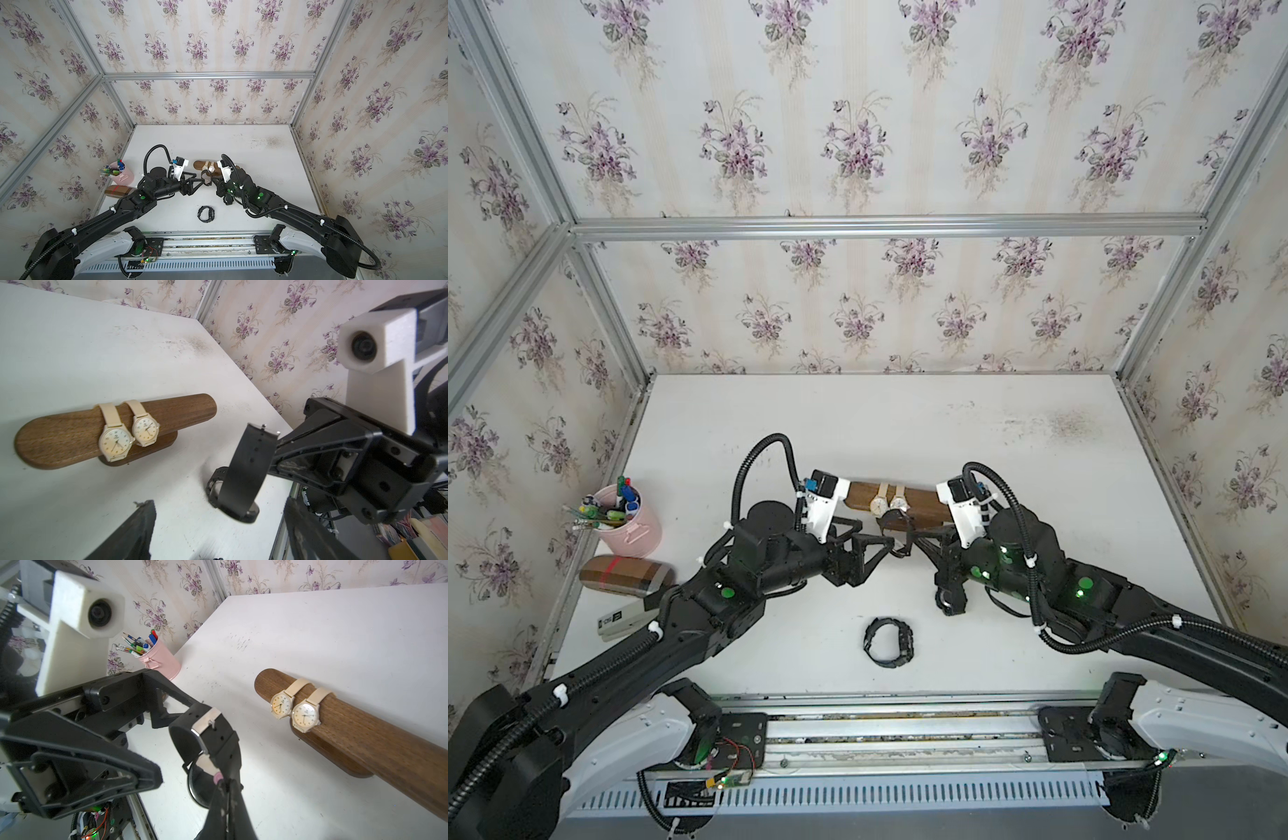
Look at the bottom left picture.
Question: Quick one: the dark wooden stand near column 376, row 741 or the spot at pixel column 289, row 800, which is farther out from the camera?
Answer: The spot at pixel column 289, row 800

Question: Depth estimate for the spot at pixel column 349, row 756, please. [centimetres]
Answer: Roughly 18.1 cm

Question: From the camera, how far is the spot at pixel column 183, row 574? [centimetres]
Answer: Roughly 62.6 cm

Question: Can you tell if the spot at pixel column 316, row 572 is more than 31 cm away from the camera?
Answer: Yes

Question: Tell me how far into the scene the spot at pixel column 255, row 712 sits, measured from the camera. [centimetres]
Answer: Roughly 34.0 cm

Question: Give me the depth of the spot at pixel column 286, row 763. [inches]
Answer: Roughly 10.4 in

